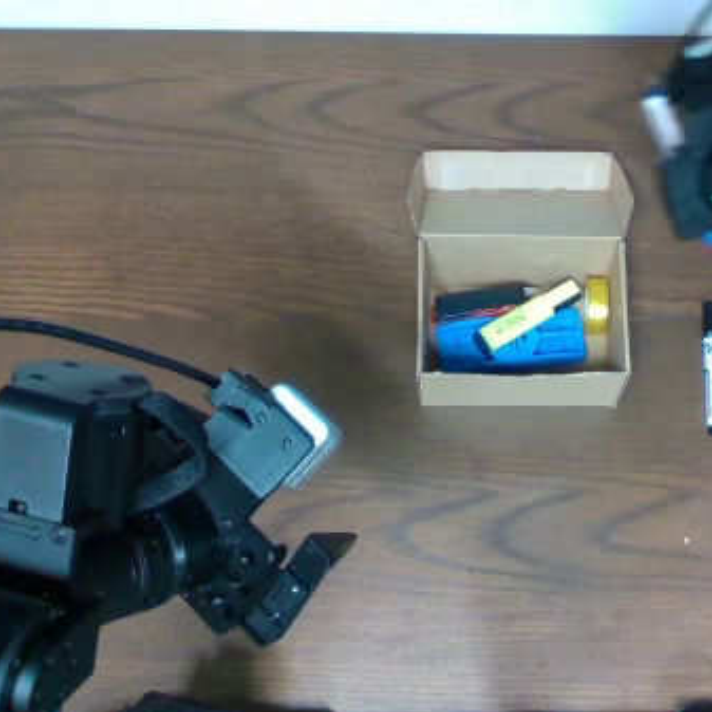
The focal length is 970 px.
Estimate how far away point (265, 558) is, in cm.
49.7
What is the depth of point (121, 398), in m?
0.41
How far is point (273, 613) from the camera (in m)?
0.53
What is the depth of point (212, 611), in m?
0.52
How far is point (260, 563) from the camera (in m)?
0.50
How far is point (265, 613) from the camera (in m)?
0.53
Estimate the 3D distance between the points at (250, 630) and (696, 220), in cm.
43.8
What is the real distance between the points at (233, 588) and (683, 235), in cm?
42.5
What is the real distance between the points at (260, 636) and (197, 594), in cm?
4.2
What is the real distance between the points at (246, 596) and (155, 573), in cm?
5.8
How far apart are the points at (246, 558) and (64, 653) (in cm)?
13.1
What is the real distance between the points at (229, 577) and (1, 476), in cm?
14.8
